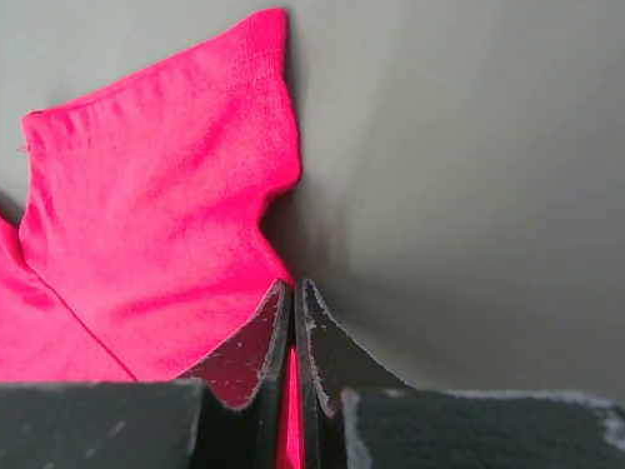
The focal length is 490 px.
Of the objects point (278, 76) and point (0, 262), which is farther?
point (0, 262)

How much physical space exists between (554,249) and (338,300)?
0.060 metres

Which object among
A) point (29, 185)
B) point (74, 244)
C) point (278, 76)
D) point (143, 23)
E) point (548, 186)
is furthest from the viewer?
point (29, 185)

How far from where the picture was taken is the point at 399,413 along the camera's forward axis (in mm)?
33

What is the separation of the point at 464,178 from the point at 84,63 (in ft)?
0.603

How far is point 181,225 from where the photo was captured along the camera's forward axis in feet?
0.582

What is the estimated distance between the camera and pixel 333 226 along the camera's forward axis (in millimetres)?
144

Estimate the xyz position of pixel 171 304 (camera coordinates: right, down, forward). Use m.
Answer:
(-0.053, 0.026, 0.186)

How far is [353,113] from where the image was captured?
137mm

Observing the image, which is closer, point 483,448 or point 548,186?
point 483,448

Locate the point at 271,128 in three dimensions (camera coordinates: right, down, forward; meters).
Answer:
(-0.013, -0.033, 0.153)

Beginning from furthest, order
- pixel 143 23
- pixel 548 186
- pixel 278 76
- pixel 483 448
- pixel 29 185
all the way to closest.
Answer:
pixel 29 185
pixel 143 23
pixel 278 76
pixel 548 186
pixel 483 448

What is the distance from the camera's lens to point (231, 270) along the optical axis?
16.3cm

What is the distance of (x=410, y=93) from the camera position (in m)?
0.127

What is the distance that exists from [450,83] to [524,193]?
3.2cm

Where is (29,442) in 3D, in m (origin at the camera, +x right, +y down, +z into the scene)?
(-0.018, 0.013, 0.031)

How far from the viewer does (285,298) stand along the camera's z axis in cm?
12.6

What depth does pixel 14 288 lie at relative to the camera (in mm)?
267

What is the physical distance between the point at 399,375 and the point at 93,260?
5.85 inches

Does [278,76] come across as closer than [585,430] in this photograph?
No

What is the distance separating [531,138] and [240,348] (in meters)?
0.078

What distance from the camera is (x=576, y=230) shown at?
106mm

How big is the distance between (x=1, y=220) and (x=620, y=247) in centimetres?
29.2
